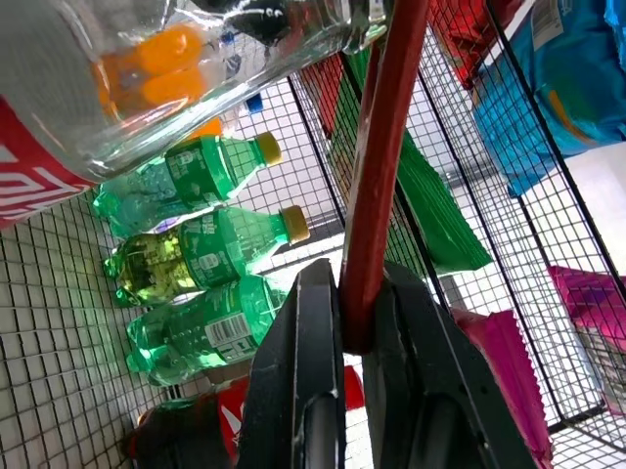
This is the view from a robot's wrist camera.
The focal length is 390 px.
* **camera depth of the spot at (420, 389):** 6.1 cm.
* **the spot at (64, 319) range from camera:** 23.0 cm.
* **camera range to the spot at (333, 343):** 6.6 cm.
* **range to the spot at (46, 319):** 21.4 cm.
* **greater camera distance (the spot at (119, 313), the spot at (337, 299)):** The spot at (119, 313).
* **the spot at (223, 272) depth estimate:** 29.8 cm.
